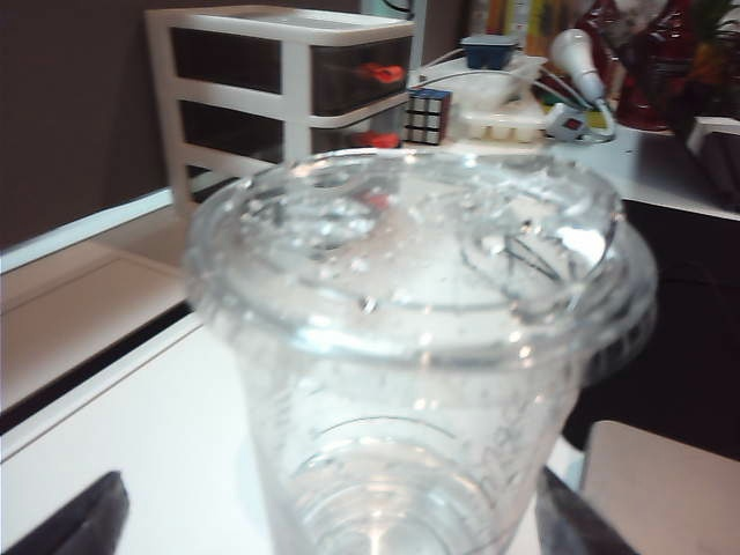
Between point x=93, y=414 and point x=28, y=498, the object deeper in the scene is point x=93, y=414.
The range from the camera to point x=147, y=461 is 232 mm.
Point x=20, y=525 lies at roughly 202 mm from the camera.
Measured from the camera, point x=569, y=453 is 247 mm away.
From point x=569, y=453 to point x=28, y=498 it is 233 mm.
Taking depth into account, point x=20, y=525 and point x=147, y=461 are 50 mm apart.
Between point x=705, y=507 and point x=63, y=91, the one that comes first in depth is point x=705, y=507.
